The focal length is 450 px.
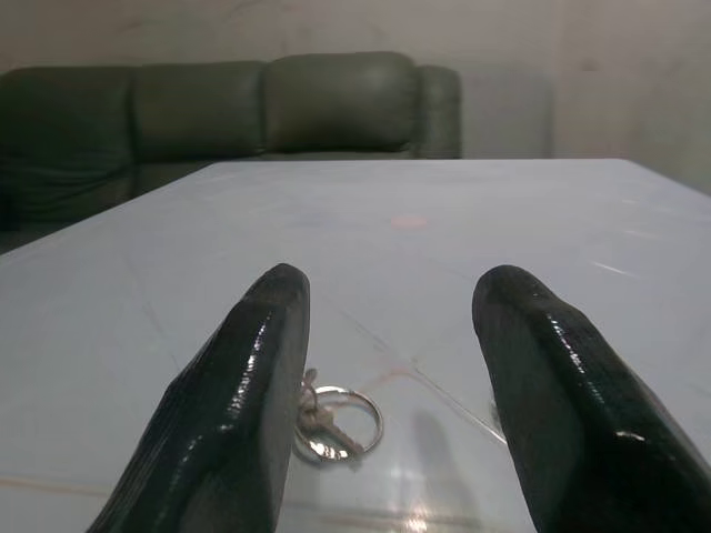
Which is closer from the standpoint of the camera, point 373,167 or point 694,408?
point 694,408

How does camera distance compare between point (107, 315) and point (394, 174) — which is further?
point (394, 174)

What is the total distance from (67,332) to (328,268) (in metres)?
0.187

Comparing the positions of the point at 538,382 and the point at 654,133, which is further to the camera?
the point at 654,133

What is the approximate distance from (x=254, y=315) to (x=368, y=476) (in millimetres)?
131

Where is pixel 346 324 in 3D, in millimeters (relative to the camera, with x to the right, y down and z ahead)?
(-6, 38, 286)

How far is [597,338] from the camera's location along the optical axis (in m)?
0.069

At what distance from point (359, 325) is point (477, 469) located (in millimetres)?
122

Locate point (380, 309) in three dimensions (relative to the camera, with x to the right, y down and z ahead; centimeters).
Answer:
(1.7, 3.0, 30.4)

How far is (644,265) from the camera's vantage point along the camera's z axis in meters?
0.361

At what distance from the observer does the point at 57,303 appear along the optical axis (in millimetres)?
323

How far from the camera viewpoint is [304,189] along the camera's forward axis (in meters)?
0.681

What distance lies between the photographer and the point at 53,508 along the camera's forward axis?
0.555 feet

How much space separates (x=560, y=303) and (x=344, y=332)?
0.677 ft

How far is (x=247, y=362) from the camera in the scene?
0.064m

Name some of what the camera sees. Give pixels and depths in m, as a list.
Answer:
- keys (329, 420): 0.206 m

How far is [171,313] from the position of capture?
1.007ft

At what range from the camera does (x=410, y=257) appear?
0.392 m
